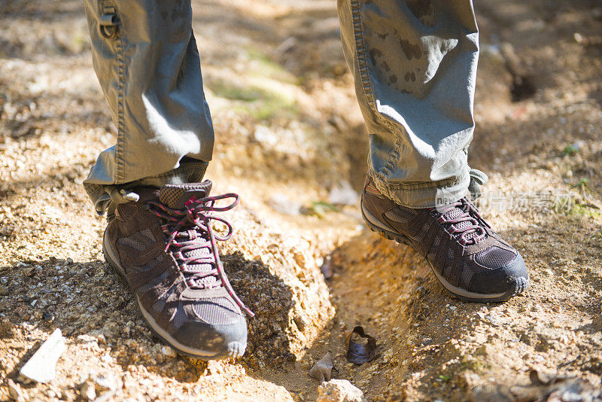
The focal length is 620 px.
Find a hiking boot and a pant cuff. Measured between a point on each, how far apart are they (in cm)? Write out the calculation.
Hiking boot: at (179, 269), depth ≈ 78.9 cm
Pant cuff: at (156, 181), depth ≈ 79.5 cm
Difference across the image ≈ 11.5 cm
Depth difference = 79.5 − 78.9 = 0.6 cm
Distance = √(difference across the image² + depth difference²) = √(11.5² + 0.6²) = 11.5 cm
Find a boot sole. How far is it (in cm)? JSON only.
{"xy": [445, 284], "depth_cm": 85.8}
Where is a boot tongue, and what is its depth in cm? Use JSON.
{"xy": [183, 193], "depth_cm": 78.9}
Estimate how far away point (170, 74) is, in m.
0.748
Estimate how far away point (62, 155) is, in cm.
111.6
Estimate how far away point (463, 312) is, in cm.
83.6
